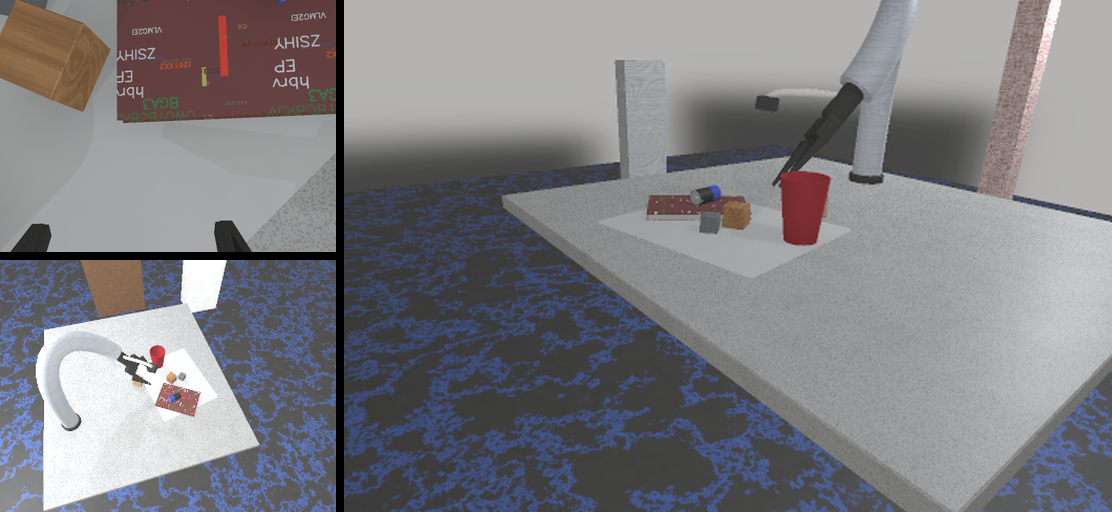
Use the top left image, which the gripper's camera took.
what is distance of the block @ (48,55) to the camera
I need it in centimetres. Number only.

17.8

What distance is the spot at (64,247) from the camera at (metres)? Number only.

0.208

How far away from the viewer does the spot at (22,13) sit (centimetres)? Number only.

18.3

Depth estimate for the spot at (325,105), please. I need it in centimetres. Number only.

18.0

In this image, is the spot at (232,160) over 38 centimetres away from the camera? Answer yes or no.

No

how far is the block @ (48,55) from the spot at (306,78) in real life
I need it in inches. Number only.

5.1

